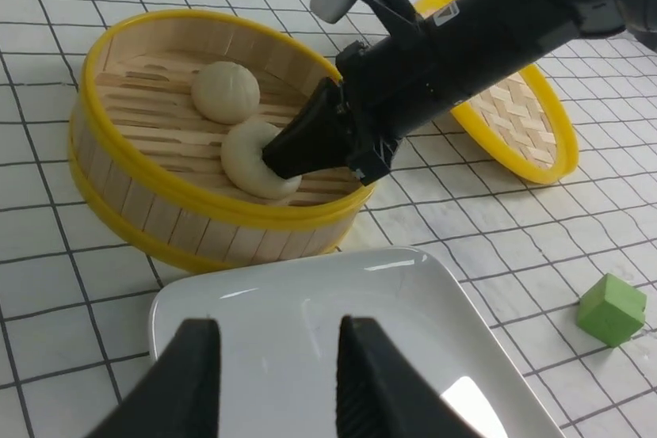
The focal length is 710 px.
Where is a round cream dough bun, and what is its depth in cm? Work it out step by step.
Pixel: (226, 87)
Edge pixels: (191, 92), (259, 92)
Size in pixels = 259 - 191 = 68 px
Actual size: about 5.1 cm
Depth = focal length * actual size / size in pixels = 710 * 5.1 / 68 = 53.2 cm
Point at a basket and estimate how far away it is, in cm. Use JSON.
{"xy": [158, 190], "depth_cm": 42.4}
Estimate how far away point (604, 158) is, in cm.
74.2
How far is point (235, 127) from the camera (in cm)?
51.9
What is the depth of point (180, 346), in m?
0.102
